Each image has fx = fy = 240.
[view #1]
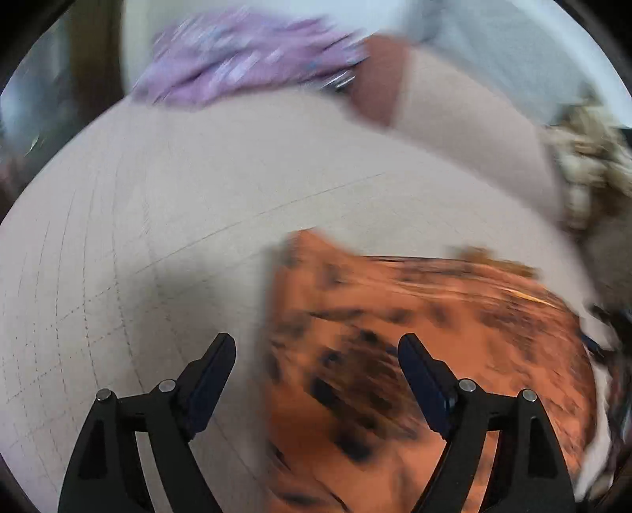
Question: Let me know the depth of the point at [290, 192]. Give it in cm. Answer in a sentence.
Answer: That's 21.4 cm.

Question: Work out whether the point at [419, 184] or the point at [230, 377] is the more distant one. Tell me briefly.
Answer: Probably the point at [419, 184].

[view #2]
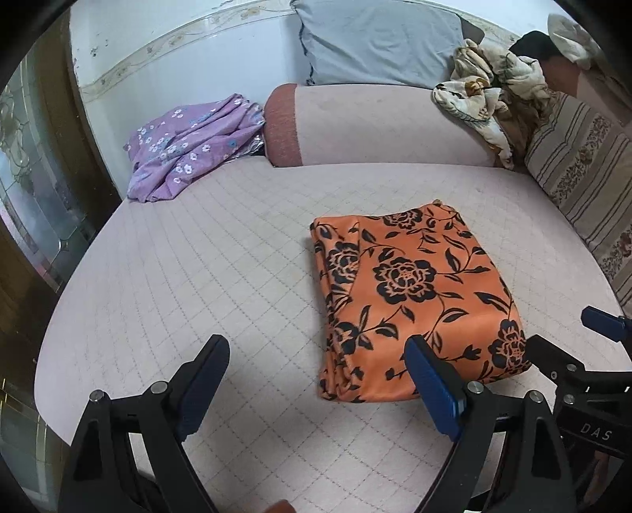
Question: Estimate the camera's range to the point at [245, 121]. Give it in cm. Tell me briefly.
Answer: Estimated at 55.7 cm.

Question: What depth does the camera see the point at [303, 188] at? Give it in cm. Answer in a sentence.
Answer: It's about 48.2 cm away.

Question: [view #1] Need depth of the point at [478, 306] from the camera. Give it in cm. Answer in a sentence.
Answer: The point at [478, 306] sits about 16.0 cm away.

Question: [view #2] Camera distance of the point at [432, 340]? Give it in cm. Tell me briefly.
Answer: Roughly 19.3 cm.

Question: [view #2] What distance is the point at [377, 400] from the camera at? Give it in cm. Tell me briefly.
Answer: 18.5 cm or so.

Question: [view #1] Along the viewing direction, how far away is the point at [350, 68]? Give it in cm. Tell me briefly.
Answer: Estimated at 35.8 cm.

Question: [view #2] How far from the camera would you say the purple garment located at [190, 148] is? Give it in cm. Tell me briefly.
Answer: About 52.6 cm from the camera.

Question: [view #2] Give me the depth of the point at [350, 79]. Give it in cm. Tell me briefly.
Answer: Roughly 59.1 cm.

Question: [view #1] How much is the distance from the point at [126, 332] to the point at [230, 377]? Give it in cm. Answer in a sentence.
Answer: I get 7.6 cm.

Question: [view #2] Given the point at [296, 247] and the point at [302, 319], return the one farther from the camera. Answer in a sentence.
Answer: The farther one is the point at [296, 247].

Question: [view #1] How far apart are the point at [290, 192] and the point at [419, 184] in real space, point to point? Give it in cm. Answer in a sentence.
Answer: That's roughly 16.9 cm.

